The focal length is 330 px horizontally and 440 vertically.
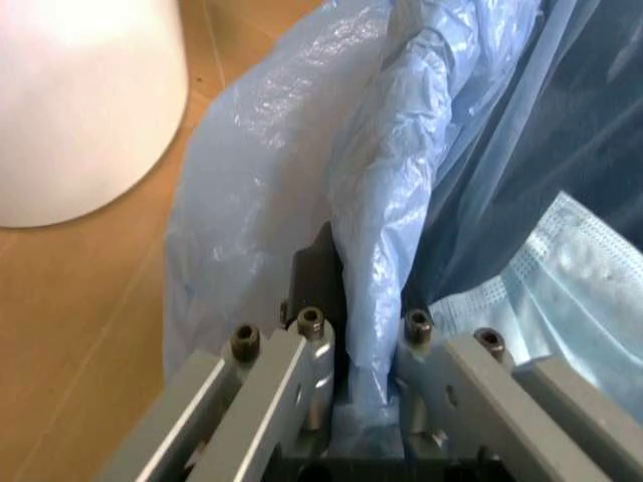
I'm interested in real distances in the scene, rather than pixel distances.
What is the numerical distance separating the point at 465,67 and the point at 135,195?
40.3 cm

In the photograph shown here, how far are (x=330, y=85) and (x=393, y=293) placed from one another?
0.102 metres

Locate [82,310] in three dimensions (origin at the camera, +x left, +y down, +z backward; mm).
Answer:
(262, 58, -358)

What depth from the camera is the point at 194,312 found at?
15.1 centimetres

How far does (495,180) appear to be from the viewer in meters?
0.165

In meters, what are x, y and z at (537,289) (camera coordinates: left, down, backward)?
(-0.103, 0.017, -0.152)

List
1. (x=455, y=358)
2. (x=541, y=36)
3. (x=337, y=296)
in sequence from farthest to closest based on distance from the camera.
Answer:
(x=541, y=36) > (x=337, y=296) > (x=455, y=358)

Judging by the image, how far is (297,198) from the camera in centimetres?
15.6

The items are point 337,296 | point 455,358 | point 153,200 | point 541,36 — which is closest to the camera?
point 455,358

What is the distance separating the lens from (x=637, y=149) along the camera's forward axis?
0.494 feet

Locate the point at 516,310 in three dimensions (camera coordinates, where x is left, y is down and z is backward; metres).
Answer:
(-0.096, 0.025, -0.156)

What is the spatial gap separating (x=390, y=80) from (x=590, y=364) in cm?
13.0

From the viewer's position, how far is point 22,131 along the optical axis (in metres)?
0.274

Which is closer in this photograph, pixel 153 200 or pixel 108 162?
pixel 108 162

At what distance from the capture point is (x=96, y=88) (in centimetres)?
27.9

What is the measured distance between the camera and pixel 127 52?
27.9 cm

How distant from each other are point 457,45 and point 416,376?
86 mm

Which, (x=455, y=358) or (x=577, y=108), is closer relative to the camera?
(x=455, y=358)

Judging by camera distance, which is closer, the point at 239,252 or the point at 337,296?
the point at 337,296

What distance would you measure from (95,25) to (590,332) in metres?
0.344

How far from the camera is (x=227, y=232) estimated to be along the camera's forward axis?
0.153m

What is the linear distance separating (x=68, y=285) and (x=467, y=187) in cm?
41.2

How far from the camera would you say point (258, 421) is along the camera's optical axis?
2.58 inches
